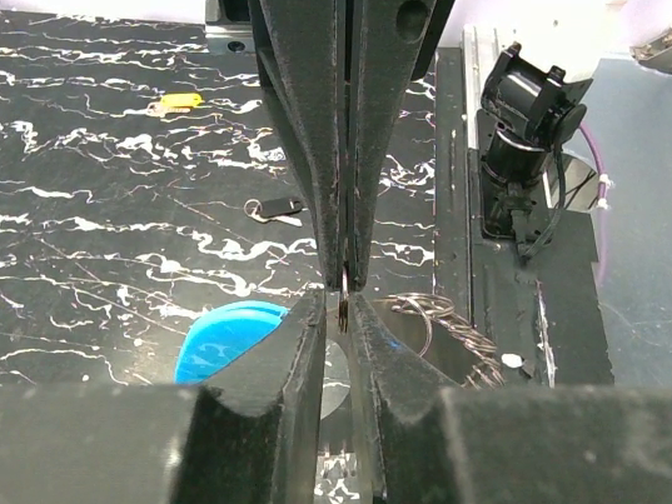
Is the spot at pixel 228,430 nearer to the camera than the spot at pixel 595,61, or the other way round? the spot at pixel 228,430
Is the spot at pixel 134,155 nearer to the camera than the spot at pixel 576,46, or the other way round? the spot at pixel 576,46
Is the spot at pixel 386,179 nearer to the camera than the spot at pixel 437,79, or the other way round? the spot at pixel 386,179
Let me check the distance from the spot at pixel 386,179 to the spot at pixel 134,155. 29.0 cm
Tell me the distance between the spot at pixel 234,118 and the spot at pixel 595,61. 39.6 cm
